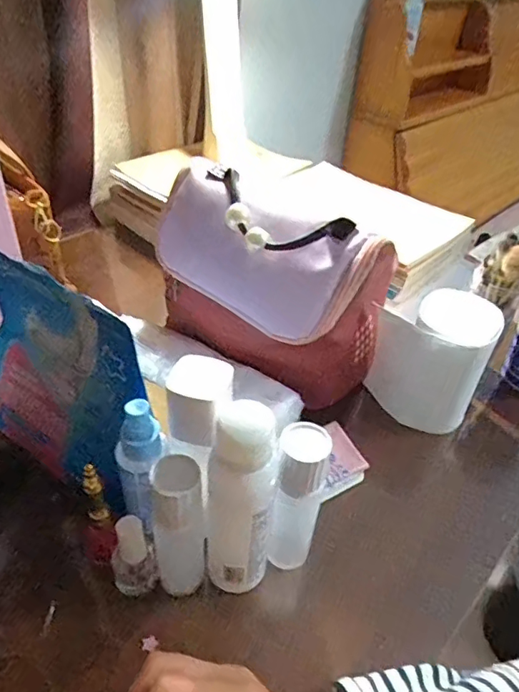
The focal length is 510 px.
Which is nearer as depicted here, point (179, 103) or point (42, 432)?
point (42, 432)

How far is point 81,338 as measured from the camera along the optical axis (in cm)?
38.7

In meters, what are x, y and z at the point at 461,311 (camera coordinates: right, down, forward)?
(0.198, -0.034, 0.504)

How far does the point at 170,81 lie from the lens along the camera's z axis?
0.81 meters

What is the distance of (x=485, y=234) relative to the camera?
1.50 meters

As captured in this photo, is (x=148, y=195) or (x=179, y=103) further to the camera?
(x=179, y=103)

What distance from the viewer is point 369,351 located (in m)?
0.55

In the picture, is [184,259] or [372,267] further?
[184,259]

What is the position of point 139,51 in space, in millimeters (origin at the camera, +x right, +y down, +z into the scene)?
(-177, -435, 758)

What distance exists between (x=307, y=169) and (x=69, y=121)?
1.257 ft

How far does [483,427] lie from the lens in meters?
0.66

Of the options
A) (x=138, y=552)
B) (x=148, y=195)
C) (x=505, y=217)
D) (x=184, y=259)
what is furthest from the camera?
(x=505, y=217)

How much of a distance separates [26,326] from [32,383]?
50 millimetres

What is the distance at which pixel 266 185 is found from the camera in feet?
3.25

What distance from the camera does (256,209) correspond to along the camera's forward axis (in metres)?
1.06

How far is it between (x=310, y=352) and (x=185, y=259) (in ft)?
0.51

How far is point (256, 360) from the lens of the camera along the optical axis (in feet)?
1.78

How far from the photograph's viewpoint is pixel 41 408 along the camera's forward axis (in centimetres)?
44.7

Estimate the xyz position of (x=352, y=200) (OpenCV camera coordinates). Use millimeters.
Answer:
(157, -247, 873)

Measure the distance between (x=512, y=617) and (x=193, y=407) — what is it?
2.742 ft

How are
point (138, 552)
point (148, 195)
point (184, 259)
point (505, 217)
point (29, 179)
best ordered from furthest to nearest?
point (505, 217)
point (148, 195)
point (29, 179)
point (184, 259)
point (138, 552)

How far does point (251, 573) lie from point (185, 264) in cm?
29.5

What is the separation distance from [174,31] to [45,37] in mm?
207
